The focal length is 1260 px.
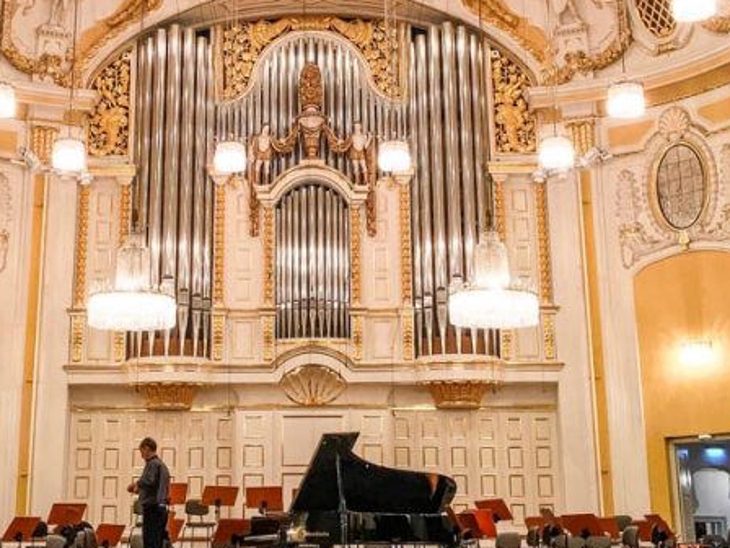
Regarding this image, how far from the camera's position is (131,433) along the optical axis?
1863cm

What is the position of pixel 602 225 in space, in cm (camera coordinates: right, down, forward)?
(353, -73, 1905)

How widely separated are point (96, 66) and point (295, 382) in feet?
18.9

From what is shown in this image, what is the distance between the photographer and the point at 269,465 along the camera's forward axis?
1859cm

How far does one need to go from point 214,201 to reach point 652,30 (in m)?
7.03

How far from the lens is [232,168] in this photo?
55.7 feet

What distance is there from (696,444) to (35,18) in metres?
11.6

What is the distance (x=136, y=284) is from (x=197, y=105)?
7904 mm

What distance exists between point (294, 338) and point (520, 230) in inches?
151

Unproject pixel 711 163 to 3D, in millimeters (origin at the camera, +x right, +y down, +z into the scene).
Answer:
(4873, -1566, 17992)

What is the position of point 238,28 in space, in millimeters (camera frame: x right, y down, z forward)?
(-2046, -3970, 20158)

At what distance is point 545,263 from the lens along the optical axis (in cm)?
1929

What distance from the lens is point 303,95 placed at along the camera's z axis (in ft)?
64.3

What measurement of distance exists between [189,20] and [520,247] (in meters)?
6.35

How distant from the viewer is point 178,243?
18907 mm

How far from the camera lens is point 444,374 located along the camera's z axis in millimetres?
18538

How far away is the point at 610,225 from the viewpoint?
748 inches

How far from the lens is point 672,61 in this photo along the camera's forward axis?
18377 millimetres
